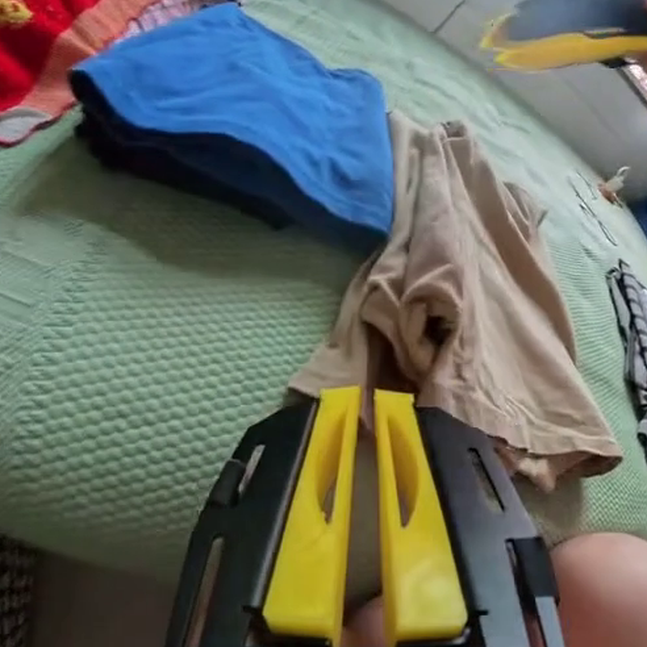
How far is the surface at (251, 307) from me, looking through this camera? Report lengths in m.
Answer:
It's 0.317m away.
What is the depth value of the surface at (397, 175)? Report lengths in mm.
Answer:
I'd say 404mm.
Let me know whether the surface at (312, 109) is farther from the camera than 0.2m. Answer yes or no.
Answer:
yes
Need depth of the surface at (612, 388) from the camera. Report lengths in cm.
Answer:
Maybe 53.9cm.
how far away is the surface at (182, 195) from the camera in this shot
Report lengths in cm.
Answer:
About 34.5cm.
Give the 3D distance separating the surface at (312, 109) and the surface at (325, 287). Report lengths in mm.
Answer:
About 227mm, straight-line.
